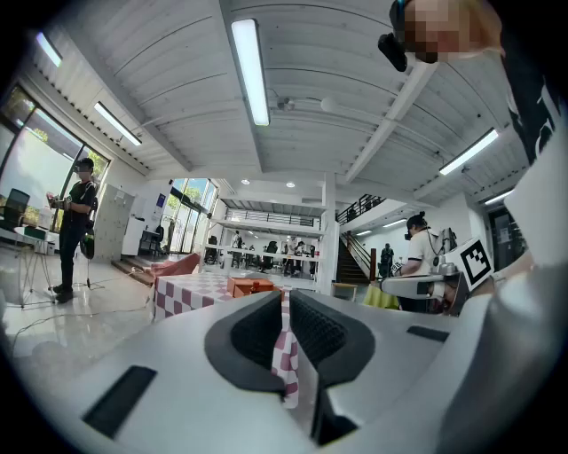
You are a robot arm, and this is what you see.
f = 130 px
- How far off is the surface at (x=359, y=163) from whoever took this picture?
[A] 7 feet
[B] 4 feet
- A
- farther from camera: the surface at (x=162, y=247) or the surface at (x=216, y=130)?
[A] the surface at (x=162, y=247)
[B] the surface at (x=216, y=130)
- A
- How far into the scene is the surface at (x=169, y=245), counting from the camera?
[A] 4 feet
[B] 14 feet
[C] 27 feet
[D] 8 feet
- B
